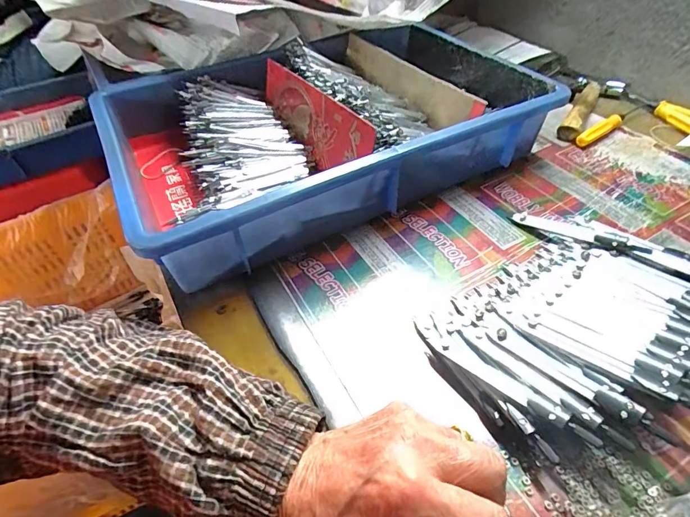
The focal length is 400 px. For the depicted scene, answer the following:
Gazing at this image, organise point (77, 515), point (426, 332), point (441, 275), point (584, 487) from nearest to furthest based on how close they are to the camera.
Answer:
point (584, 487) < point (426, 332) < point (441, 275) < point (77, 515)

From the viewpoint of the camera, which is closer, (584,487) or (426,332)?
(584,487)

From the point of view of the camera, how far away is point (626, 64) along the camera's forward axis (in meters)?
0.527

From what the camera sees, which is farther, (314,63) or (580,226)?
(314,63)

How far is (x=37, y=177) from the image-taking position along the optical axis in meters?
0.765

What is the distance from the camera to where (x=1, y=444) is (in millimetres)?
218

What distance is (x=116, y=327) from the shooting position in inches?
10.12

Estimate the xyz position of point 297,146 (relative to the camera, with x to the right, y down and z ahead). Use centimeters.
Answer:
(-5.3, -12.5, 44.8)

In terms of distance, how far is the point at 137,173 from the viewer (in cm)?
45.0

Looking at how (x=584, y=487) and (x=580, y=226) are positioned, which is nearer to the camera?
(x=584, y=487)

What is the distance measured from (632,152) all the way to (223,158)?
1.497 feet

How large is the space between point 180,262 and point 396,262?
180 millimetres

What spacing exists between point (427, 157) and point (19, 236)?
0.625m

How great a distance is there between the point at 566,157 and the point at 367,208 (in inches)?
9.93

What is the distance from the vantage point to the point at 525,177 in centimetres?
43.6

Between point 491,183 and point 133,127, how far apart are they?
418mm

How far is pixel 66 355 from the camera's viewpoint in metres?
0.226

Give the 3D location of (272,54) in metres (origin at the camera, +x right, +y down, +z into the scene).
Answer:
(-0.090, -0.255, 0.502)

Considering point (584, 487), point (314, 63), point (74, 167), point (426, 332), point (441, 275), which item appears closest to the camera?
point (584, 487)

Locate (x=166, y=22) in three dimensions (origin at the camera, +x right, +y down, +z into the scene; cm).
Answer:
(-21.6, -28.5, 48.6)

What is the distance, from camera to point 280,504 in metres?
0.190

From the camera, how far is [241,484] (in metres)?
0.195

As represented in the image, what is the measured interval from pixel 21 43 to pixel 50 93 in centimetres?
29.2
